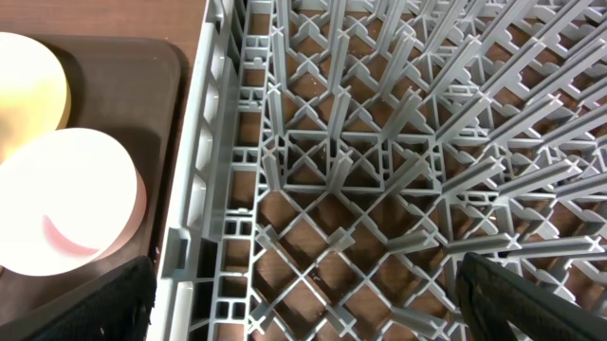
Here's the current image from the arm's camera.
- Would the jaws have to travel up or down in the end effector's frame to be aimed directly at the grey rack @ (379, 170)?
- Down.
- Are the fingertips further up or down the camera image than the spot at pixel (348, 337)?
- Up.
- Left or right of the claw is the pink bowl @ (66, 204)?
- Left.
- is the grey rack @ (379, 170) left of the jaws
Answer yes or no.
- No.
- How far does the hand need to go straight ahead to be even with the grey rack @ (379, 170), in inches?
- About 7.5 in.
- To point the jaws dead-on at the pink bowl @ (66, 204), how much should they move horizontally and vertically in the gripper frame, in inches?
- Left by 8.5 in, down by 3.0 in.
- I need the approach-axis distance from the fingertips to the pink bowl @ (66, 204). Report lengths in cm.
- About 16.9 cm.
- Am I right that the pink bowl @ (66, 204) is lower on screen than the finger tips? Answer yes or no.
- No.
